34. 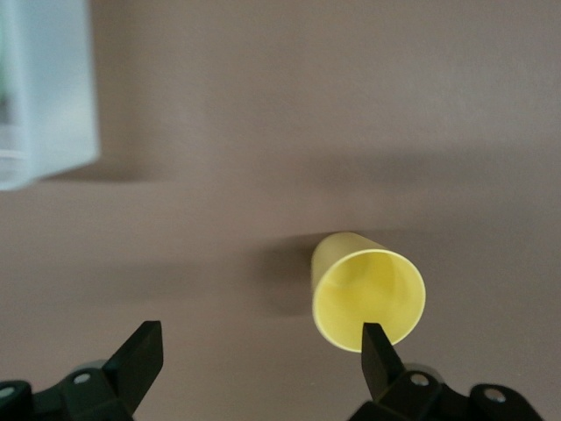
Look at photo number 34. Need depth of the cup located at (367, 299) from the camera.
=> around 28.0 cm
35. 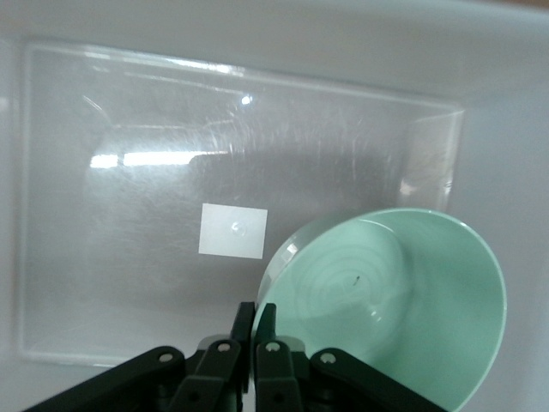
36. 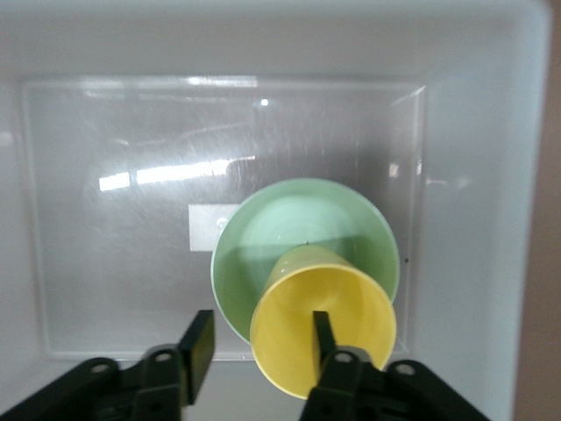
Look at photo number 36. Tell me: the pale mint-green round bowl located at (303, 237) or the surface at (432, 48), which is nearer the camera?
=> the surface at (432, 48)
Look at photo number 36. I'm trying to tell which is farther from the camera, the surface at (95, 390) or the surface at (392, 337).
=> the surface at (392, 337)
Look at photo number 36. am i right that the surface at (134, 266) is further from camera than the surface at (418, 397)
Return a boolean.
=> true
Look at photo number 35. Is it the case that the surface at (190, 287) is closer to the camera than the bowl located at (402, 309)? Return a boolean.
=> false
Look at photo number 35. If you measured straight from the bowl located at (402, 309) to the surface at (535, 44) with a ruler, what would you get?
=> around 14.8 cm
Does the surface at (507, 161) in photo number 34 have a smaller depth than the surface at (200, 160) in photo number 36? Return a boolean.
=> false
